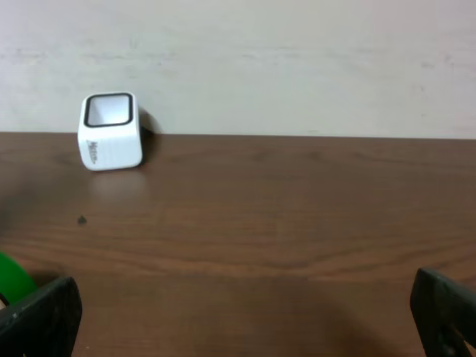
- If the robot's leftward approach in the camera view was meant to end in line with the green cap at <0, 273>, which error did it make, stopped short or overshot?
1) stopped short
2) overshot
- 1)
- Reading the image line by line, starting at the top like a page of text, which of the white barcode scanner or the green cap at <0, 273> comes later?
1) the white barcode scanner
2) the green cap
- 2)
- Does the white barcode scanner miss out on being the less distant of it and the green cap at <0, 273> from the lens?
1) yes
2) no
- 1)
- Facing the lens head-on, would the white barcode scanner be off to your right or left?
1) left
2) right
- 2)
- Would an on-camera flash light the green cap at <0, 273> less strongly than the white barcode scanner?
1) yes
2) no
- 2)
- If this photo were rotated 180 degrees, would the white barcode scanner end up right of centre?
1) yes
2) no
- 1)
